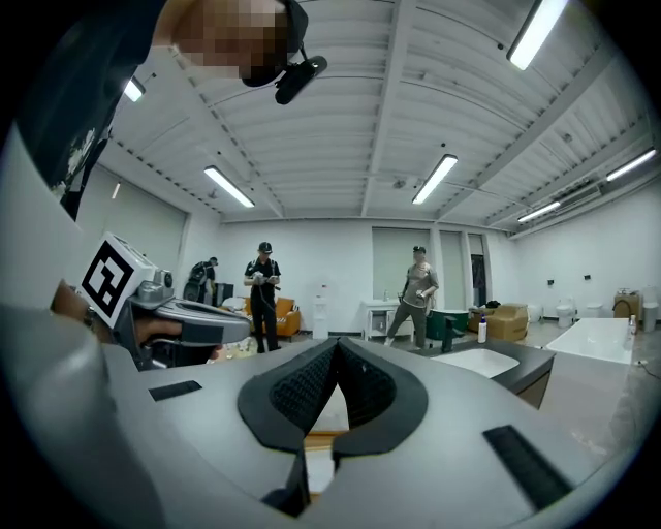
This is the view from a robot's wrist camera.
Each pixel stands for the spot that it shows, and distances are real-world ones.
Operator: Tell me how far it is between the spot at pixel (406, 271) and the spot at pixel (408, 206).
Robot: 1.48 metres.
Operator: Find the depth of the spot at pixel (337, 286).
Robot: 3.33 metres.
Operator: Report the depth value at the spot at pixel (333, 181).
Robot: 2.51 metres.
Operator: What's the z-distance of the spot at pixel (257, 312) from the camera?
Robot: 1.78 metres.
